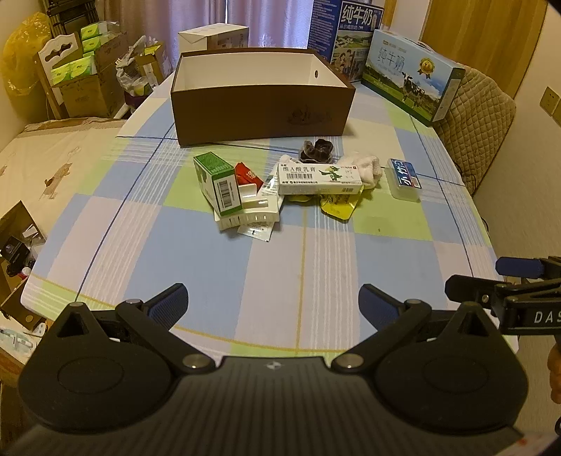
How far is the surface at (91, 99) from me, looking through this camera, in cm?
Close to 93.3 cm.

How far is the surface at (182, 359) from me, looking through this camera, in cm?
Close to 6.0 cm.

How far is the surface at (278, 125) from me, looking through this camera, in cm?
Close to 47.5 cm.

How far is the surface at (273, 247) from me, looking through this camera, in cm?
Close to 34.8 cm.

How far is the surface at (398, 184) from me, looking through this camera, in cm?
Close to 41.4 cm.

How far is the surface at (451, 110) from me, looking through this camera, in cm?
Close to 69.4 cm.

